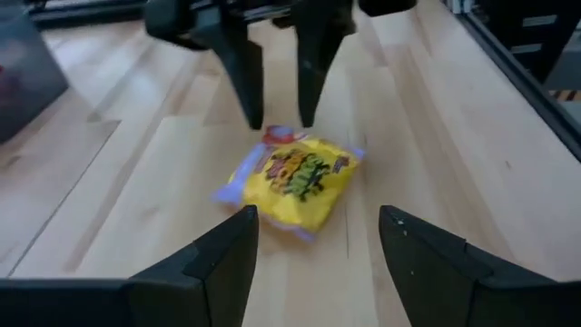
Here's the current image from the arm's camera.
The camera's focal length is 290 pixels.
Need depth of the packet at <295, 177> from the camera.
7.1 inches or so.
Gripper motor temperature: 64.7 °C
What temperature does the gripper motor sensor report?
64.7 °C
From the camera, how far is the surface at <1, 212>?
It's 8.7 inches away.
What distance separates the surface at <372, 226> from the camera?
Estimated at 6.9 inches.
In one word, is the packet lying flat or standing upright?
Flat
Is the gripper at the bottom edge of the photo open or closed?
The gripper is open, with a gap between its fingers.
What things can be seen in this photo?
A yellow and purple packet on a wooden surface, black gripper fingers, and a dark grey object at the left edge.
